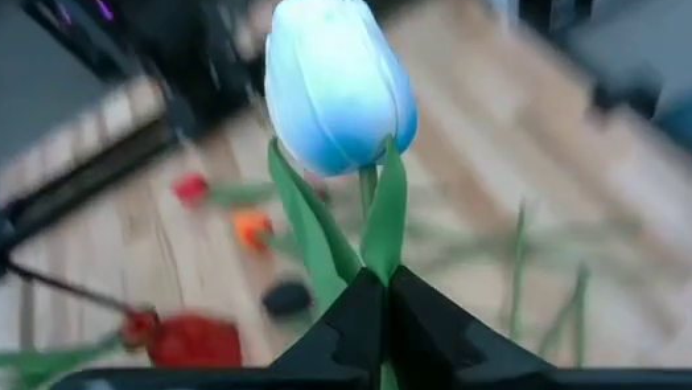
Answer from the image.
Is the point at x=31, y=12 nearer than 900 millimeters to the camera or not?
Nope.
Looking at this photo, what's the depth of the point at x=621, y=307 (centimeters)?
32.4 centimeters.
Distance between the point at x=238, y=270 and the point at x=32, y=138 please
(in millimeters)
2408 millimeters.
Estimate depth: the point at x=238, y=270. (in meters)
0.455 meters.
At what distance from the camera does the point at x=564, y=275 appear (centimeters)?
34.9 centimeters.
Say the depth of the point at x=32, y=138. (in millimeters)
2263 millimeters.
